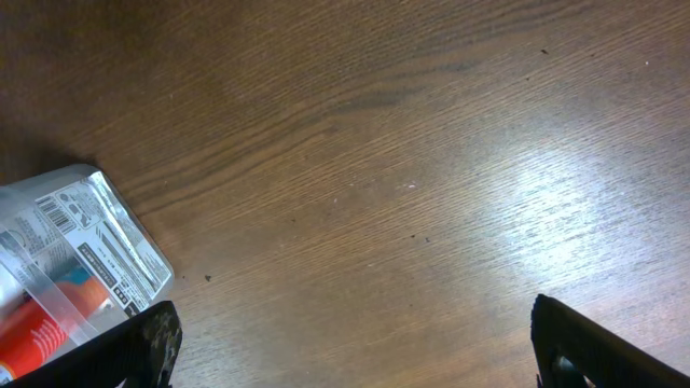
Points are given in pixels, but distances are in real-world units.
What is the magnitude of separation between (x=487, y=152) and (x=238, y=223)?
0.615ft

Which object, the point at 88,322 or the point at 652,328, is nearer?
the point at 88,322

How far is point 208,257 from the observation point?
10.78 inches

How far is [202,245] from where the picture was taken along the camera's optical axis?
27.0 centimetres

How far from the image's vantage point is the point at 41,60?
22.4cm

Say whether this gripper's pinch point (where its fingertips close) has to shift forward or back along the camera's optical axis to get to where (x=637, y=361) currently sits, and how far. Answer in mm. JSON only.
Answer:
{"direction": "back", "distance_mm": 33}

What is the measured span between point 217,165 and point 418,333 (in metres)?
0.21

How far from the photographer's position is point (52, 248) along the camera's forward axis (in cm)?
18.5

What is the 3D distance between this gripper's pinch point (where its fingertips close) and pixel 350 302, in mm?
201

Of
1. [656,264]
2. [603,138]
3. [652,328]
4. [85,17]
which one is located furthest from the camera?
[652,328]

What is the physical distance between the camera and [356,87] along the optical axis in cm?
22.8

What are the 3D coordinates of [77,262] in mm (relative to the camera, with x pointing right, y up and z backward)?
(-148, -39, -193)

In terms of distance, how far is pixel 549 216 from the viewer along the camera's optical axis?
0.26 metres

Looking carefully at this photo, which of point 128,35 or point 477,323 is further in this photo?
point 477,323

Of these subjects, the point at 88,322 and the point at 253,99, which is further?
the point at 253,99

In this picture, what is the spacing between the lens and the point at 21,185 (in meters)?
0.20

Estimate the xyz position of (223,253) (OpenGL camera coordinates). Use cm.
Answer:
(-9.2, -4.8, -27.3)

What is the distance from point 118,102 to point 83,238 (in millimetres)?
92

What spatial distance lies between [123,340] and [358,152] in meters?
0.19

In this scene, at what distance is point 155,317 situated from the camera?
0.278 ft

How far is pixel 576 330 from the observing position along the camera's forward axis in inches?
2.98

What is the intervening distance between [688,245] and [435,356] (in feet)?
0.71

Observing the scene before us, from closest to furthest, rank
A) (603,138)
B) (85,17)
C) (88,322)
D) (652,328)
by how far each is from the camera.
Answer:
(88,322) < (85,17) < (603,138) < (652,328)

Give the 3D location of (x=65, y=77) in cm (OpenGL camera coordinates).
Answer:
(-18.1, 7.6, -22.7)

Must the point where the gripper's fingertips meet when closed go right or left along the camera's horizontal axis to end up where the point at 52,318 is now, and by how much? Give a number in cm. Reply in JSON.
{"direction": "left", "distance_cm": 14.5}

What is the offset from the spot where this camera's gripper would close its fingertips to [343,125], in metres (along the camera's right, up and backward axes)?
(0.001, 0.080, -0.142)

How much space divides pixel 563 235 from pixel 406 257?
12.0cm
